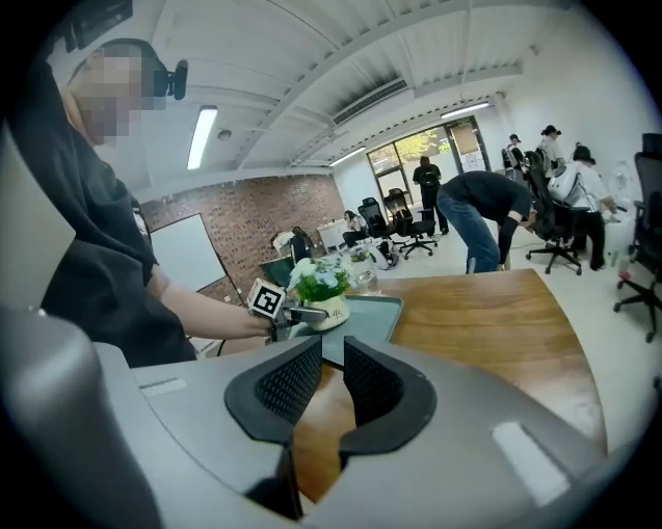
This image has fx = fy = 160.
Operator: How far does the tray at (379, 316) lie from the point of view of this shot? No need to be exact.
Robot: about 40 cm
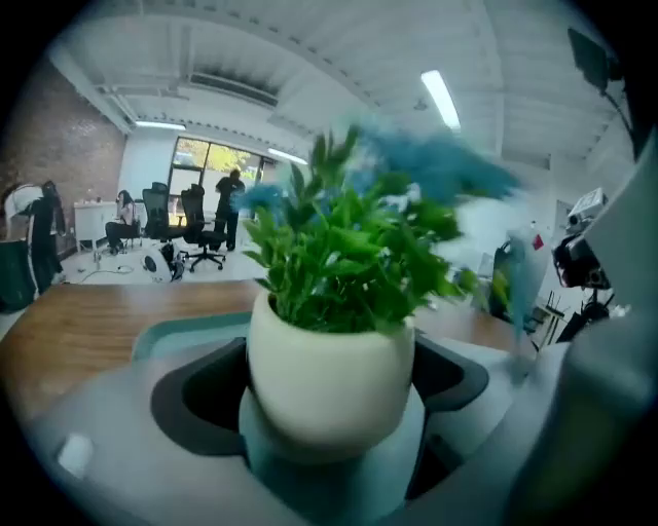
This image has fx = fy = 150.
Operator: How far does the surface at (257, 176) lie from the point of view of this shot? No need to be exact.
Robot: about 433 cm
